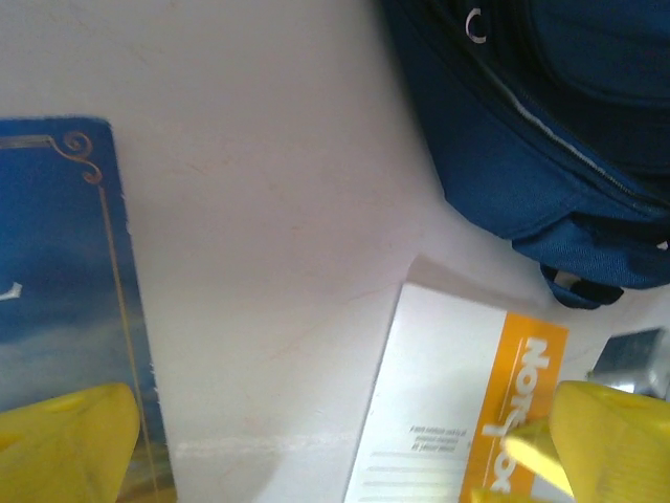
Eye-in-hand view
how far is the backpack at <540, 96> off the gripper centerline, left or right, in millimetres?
86 mm right

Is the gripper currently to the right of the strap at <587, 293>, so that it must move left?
no

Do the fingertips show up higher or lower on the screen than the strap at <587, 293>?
lower

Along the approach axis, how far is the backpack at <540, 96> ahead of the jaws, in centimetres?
12.2 cm

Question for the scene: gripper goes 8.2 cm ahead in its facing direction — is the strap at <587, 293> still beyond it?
yes

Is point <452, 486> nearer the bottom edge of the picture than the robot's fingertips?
yes

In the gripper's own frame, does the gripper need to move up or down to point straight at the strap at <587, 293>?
down

